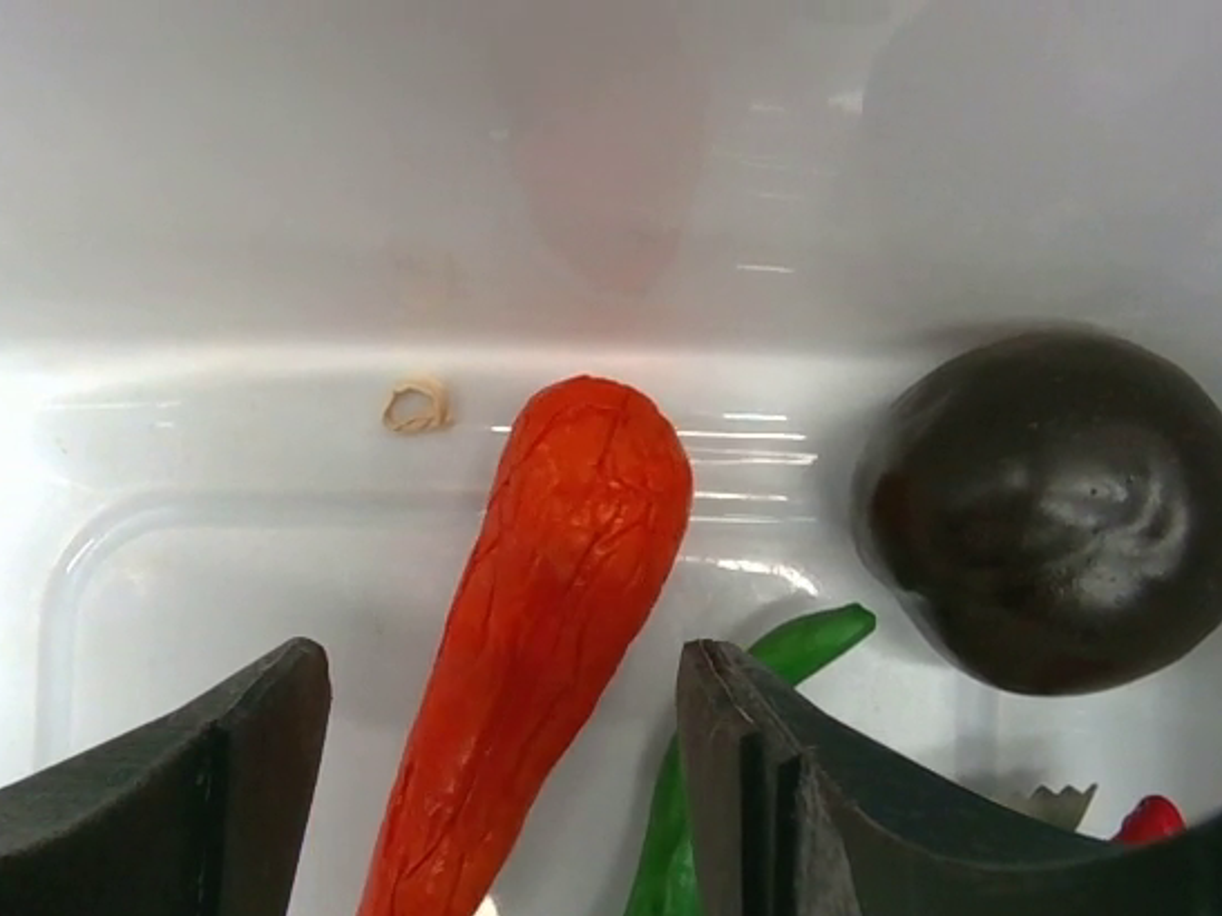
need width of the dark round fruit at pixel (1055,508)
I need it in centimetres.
approximately 5.5cm
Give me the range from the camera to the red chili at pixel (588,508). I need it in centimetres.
approximately 15.4cm
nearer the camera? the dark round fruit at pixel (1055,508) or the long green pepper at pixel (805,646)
the dark round fruit
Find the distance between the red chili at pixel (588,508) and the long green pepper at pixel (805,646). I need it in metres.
approximately 0.060m
